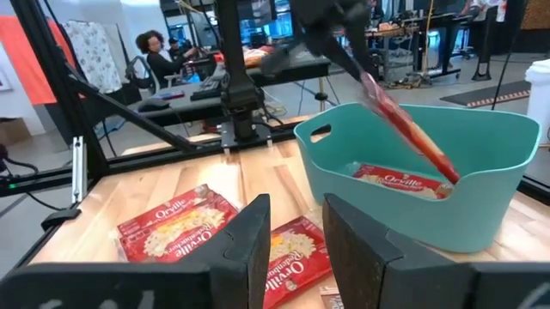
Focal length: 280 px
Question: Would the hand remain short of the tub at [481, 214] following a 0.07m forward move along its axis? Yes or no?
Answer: Yes

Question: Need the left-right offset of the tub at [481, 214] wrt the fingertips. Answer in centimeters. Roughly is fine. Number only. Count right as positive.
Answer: +19

